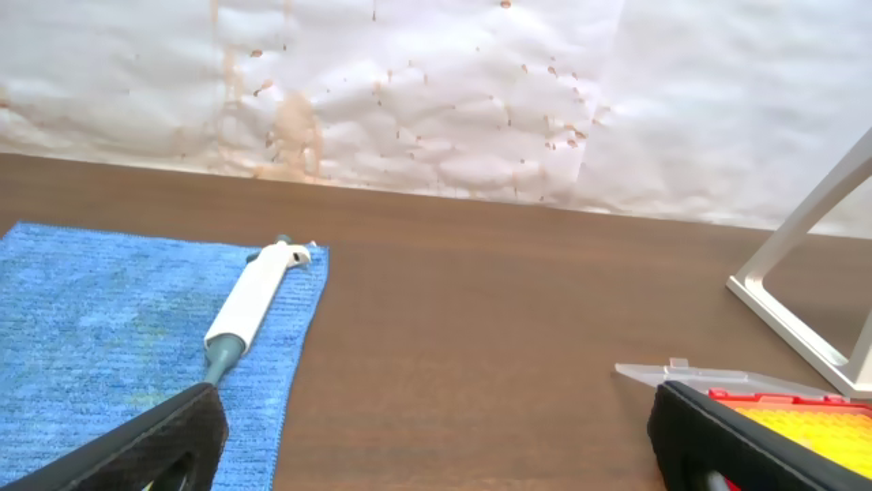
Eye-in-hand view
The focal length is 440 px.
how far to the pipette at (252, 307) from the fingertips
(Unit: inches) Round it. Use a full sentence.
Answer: Distance from the claw tips to the pipette at (252, 307) is estimated at 11 inches.
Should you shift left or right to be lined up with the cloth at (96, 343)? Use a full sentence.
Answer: Horizontally, the cloth at (96, 343) is offset from the gripper to the left.
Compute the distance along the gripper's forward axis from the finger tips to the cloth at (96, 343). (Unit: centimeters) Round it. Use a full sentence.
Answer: Ignoring sideways offset, the cloth at (96, 343) is ahead of the fingertips along the gripper's axis by 16 centimeters.
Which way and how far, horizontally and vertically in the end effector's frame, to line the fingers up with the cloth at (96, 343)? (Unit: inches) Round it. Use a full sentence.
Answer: In gripper coordinates, pointing the fingers straight at the cloth at (96, 343) calls for a shift of 10 inches left and 5 inches down.
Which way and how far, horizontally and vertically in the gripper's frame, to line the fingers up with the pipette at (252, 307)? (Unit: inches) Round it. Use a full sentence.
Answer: Aligning the claw with the pipette at (252, 307) in the tool frame takes 6 inches left and 5 inches down.
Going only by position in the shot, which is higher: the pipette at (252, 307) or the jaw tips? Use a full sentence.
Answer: In the shot, the pipette at (252, 307) appears higher than the jaw tips.
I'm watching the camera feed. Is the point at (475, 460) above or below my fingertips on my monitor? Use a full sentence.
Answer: The point at (475, 460) appears below the fingertips in the picture.
